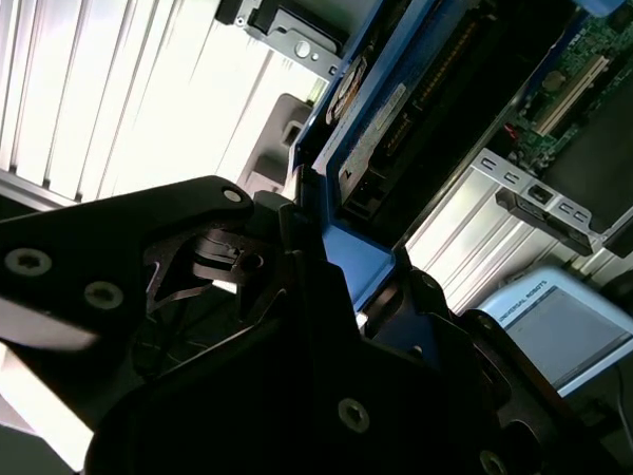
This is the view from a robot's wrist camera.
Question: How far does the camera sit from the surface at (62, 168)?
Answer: Around 49.6 cm

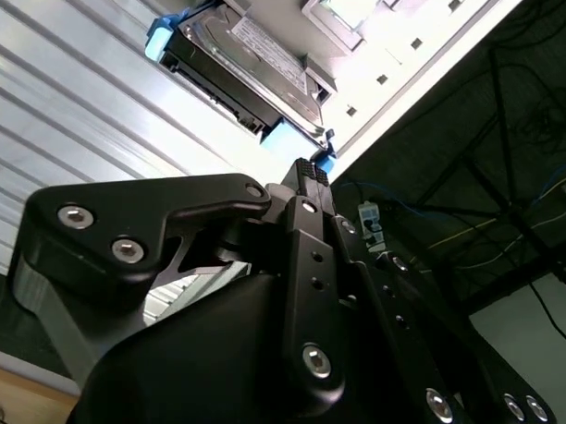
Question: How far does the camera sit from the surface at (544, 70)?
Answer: Around 111.6 cm

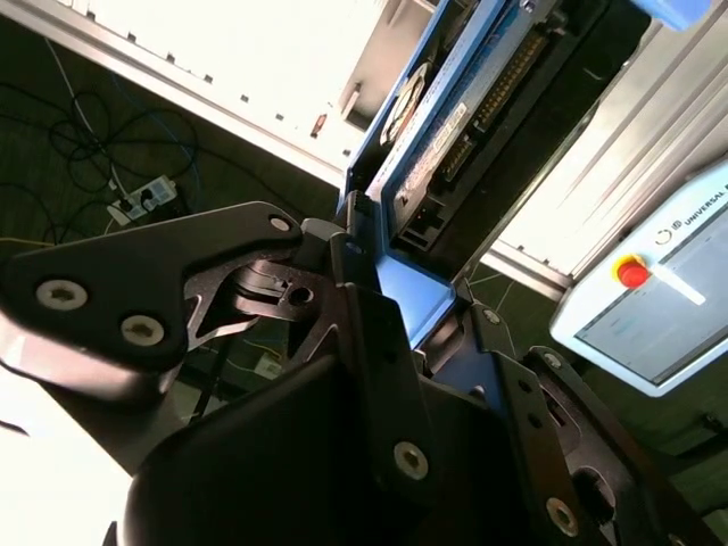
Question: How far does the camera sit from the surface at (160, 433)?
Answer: Around 6.7 cm

